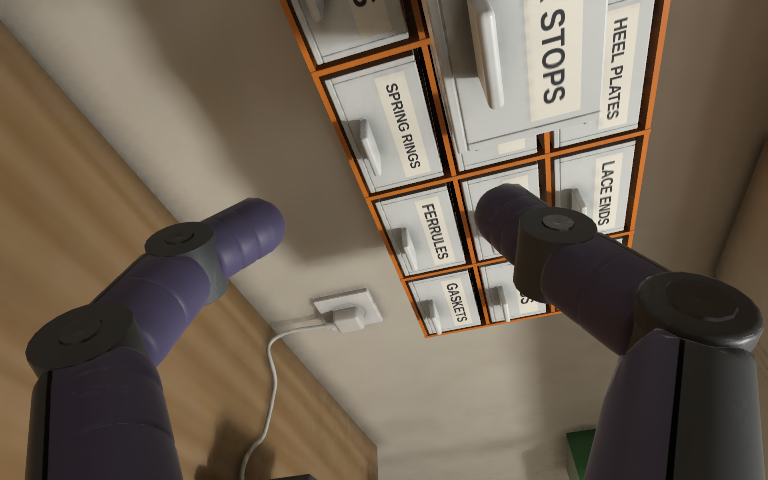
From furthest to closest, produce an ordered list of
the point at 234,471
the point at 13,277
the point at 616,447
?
the point at 234,471, the point at 13,277, the point at 616,447

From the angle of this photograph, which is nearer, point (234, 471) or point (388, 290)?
point (234, 471)

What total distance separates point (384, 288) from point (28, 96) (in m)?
0.46

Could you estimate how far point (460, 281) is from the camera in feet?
1.43

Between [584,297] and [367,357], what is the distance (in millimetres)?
772

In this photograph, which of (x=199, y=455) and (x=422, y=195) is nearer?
(x=422, y=195)

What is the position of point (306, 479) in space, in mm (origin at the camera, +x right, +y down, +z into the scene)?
(-77, 238, 474)

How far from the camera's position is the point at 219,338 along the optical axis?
599 millimetres

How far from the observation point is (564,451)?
1.27 m

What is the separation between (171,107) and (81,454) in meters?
0.46

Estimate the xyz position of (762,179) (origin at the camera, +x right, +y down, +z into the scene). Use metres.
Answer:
(0.427, -0.068, 0.538)

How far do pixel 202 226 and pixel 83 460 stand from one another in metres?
0.07

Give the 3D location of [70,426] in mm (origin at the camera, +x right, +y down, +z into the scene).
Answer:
(-45, 27, 68)

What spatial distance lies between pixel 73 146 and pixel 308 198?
0.23 metres

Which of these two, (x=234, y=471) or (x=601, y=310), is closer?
(x=601, y=310)

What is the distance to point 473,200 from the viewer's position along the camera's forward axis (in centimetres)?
36.2

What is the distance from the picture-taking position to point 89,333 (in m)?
0.09

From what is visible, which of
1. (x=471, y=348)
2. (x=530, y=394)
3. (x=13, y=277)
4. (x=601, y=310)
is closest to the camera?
(x=601, y=310)

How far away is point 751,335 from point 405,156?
0.27 m

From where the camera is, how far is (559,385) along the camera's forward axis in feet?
3.15

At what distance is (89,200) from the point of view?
440mm

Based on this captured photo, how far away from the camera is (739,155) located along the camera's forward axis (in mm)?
536

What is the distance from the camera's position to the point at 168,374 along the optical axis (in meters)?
0.49
